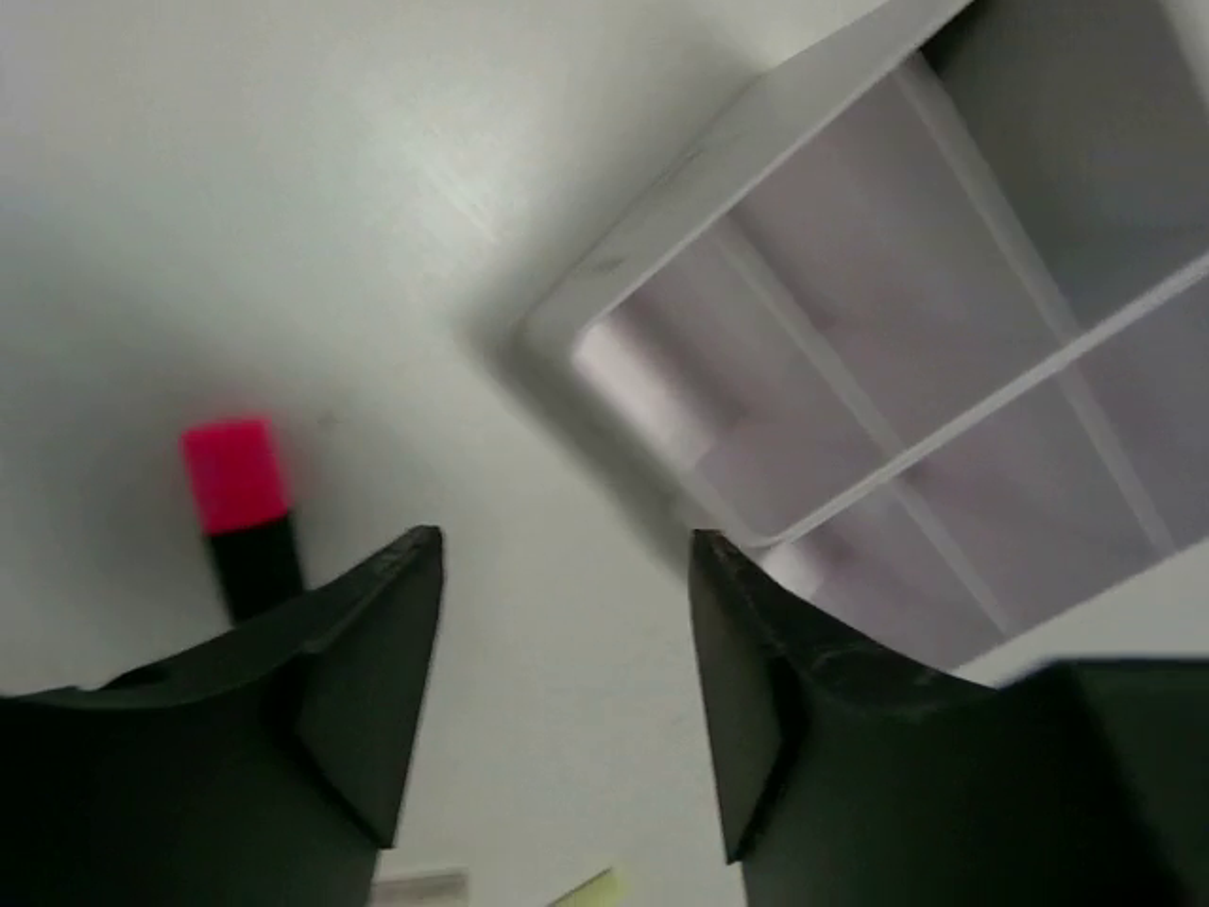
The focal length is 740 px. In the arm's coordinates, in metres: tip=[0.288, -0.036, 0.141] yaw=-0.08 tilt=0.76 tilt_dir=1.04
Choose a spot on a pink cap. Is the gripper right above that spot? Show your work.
Pink cap: pixel (233, 463)
Where the gripper would land: (438, 435)
Error right in the picture ≈ -0.067 m
Error up in the picture ≈ -0.003 m
Picture right, in the arm's axes = (cos(yaw), sin(yaw)) = (cos(-0.08), sin(-0.08)) = (0.997, -0.080)
Picture up, in the arm's axes = (-sin(yaw), cos(yaw)) = (0.080, 0.997)
Move = error right × picture right + error up × picture up = -0.067 × (0.997, -0.080) + (-0.003) × (0.080, 0.997) = (-0.067, 0.002) m
Goal = tip + move = (0.288, -0.036) + (-0.067, 0.002) = (0.221, -0.034) m
Distance to move = √((-0.067)² + 0.002²) = 0.067 m
Lined up (within 0.02 m)? 0.067 ≥ 0.02, so no
